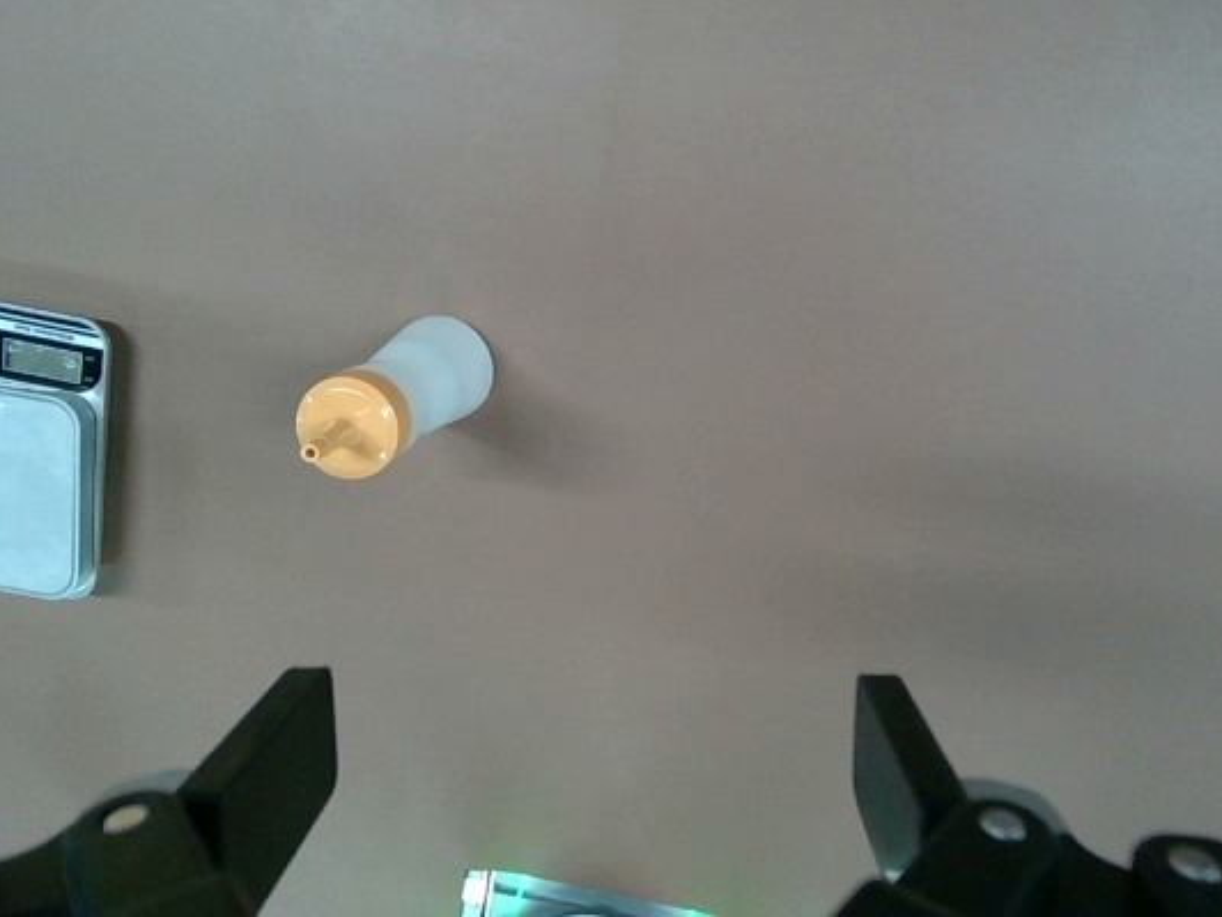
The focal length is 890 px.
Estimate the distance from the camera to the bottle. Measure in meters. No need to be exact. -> Estimated at 0.49m.
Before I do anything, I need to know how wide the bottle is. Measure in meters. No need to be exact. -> I'd estimate 0.05m.
